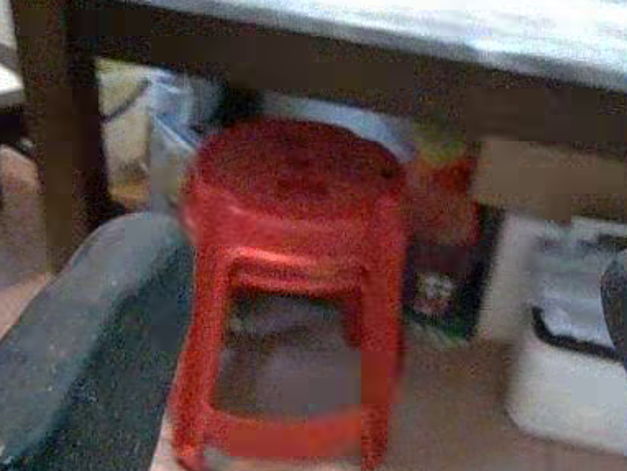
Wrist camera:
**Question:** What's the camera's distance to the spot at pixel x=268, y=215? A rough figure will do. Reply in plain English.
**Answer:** Along the camera's viewing axis, the spot at pixel x=268, y=215 is 807 millimetres out.

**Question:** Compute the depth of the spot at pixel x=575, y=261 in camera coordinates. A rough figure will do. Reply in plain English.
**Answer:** The picture puts the spot at pixel x=575, y=261 at a depth of 1079 millimetres.

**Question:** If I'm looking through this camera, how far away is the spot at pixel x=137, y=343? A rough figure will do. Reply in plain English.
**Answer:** The spot at pixel x=137, y=343 has a depth from the camera of 80 millimetres.

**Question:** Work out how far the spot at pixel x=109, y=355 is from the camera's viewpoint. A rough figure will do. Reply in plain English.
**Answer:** The range from the camera to the spot at pixel x=109, y=355 is 73 millimetres.

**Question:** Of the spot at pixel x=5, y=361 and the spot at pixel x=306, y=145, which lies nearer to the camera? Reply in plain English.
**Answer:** In the comparison between the spot at pixel x=5, y=361 and the spot at pixel x=306, y=145, the closer to the camera is the spot at pixel x=5, y=361.

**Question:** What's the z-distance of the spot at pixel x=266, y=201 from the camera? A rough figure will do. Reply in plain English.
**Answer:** The depth of the spot at pixel x=266, y=201 is 831 millimetres.

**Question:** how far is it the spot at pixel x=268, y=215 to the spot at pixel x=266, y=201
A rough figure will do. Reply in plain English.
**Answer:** Straight-line distance, the spot at pixel x=268, y=215 to the spot at pixel x=266, y=201: 30 millimetres.

